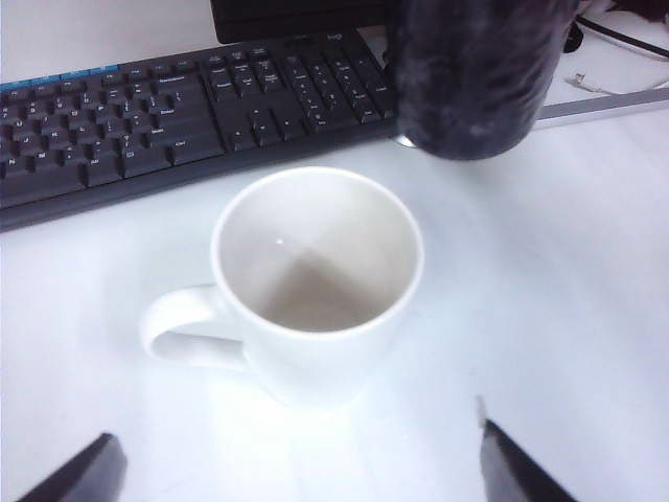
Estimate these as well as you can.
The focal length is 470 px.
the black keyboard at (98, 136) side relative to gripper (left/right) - Left.
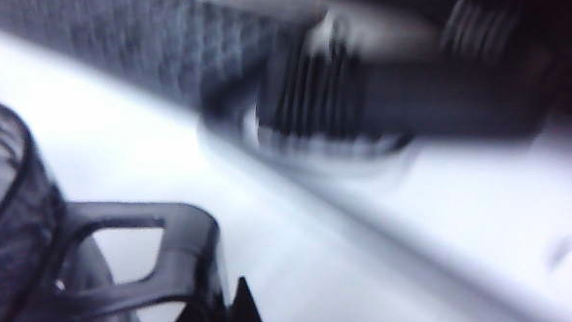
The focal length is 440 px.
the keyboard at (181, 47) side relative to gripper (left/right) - Left.
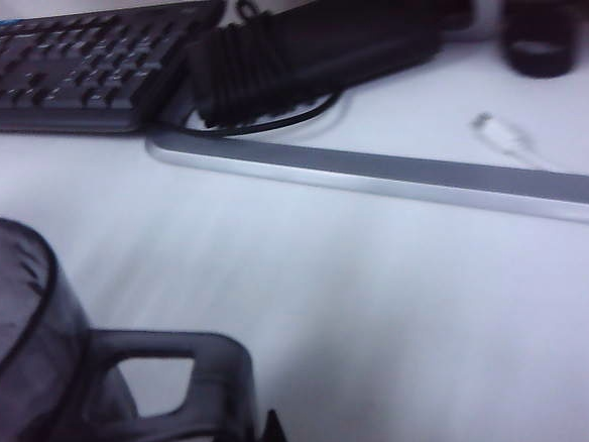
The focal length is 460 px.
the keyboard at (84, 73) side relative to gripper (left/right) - Left.
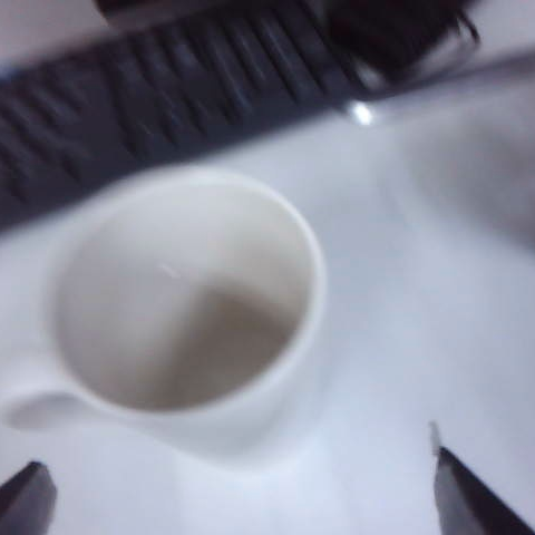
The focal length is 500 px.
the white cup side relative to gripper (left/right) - Left.
